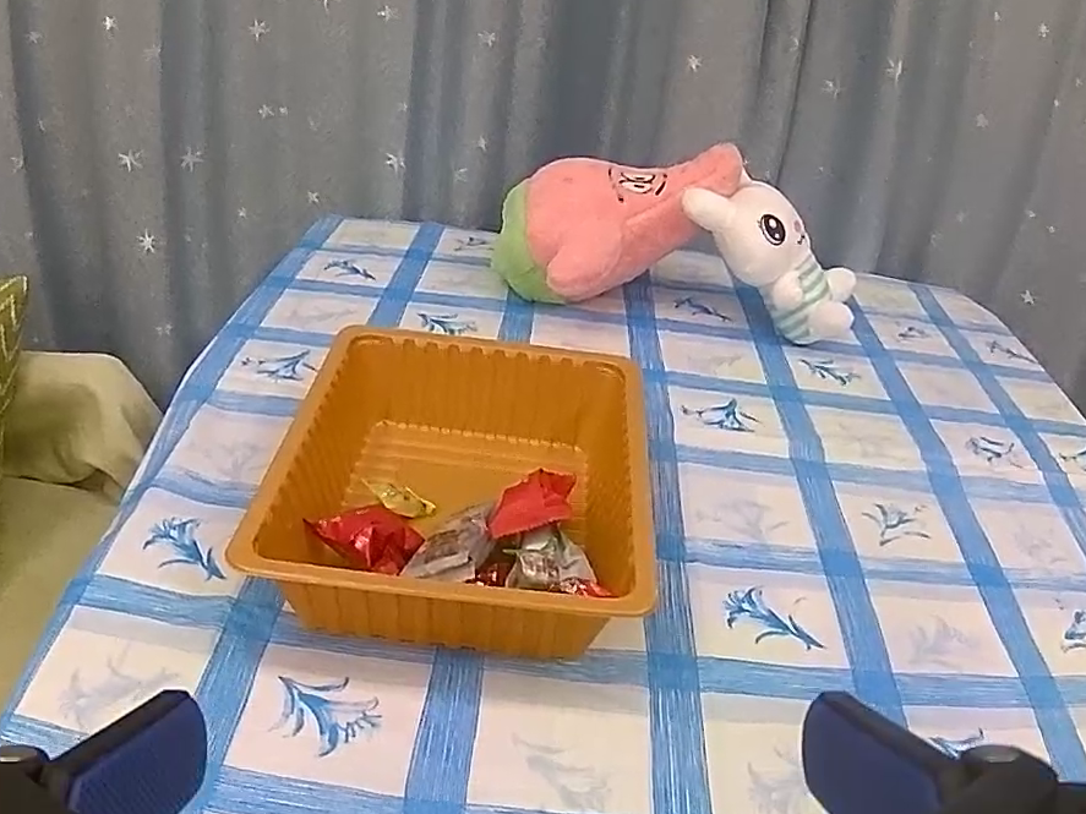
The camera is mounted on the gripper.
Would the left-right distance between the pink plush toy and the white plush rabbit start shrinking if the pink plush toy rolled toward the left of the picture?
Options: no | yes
no
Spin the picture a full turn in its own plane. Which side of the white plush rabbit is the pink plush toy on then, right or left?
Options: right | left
left
